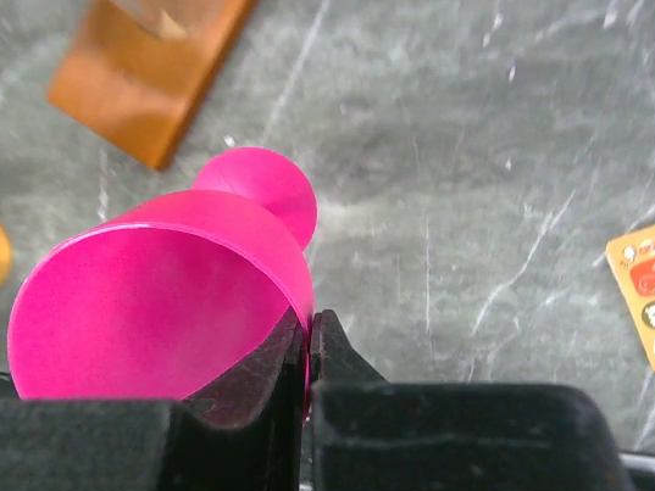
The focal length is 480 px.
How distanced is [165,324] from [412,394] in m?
0.158

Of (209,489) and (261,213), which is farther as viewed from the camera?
(261,213)

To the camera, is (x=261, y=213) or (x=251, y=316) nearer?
(x=261, y=213)

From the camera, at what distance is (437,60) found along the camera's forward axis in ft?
1.207

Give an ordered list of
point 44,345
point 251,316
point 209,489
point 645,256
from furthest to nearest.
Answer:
point 645,256 → point 251,316 → point 44,345 → point 209,489

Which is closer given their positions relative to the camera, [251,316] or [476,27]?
[251,316]

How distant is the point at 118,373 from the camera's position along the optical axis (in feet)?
0.508

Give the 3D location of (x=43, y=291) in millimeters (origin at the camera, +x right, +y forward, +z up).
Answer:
(-79, 132, -13)

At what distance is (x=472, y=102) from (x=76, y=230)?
1.170ft

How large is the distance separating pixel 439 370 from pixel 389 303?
6.6 centimetres

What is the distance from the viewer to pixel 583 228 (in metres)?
0.354

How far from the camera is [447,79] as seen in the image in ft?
1.205

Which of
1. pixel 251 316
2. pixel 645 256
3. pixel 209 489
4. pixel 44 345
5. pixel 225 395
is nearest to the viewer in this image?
pixel 209 489

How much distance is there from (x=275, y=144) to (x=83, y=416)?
374 millimetres

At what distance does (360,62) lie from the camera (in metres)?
0.378

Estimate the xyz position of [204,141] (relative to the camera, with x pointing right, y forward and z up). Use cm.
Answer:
(-10.3, 40.5, 8.7)

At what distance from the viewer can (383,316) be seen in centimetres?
38.3

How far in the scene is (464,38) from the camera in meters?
0.364

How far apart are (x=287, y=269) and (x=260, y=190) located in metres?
0.150

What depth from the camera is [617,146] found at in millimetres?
347

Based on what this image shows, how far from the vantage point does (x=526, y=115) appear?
35.8 cm

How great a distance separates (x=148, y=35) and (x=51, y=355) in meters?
0.328

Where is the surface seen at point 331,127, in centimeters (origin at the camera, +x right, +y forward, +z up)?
(0.3, 38.5, 9.4)
